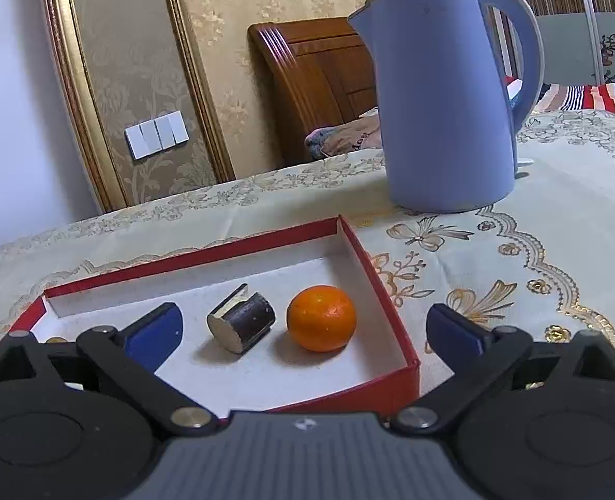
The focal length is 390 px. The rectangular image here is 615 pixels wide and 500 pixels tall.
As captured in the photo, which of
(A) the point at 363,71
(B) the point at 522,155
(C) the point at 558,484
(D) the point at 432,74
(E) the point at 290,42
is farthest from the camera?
(A) the point at 363,71

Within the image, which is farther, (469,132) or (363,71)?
(363,71)

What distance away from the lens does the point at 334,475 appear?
0.157 feet

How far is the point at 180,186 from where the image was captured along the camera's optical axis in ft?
3.482

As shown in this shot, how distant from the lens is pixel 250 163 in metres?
1.238

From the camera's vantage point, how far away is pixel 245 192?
0.587 m

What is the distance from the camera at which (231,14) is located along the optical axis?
42.74 inches

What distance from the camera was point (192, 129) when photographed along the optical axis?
3.438 feet

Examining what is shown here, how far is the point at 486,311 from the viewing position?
0.230 metres

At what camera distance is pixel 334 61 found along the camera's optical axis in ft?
4.224

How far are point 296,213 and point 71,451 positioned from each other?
16.72 inches

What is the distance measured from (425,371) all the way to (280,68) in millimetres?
1148

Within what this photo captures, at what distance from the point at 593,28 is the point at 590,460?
3.544 m

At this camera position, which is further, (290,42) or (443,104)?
(290,42)

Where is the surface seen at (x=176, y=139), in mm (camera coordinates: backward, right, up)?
(-1015, -371, 307)

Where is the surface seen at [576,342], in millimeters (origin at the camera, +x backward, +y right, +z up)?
(-74, 64, -24)

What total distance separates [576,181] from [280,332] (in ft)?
1.157

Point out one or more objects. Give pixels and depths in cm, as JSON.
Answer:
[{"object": "white floor", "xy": [371, 342], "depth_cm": 23.4}, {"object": "tall smooth lavender kettle", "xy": [445, 102], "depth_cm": 33.1}, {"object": "orange mandarin", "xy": [321, 318], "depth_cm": 22.7}]
